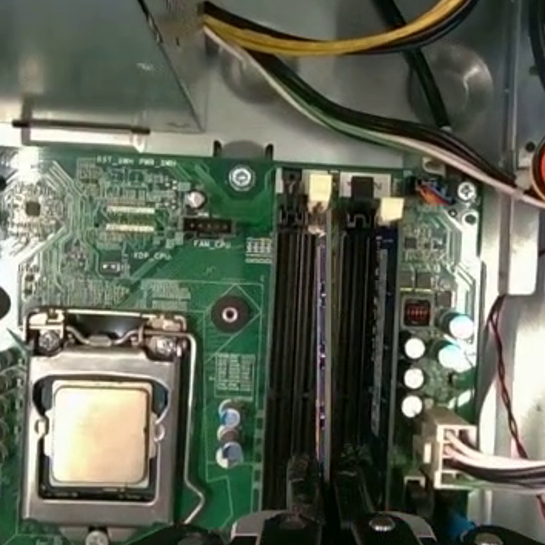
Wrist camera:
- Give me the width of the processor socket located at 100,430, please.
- 1.2 inches, roughly.
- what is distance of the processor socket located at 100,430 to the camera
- The camera is 7.3 inches from the processor socket located at 100,430.
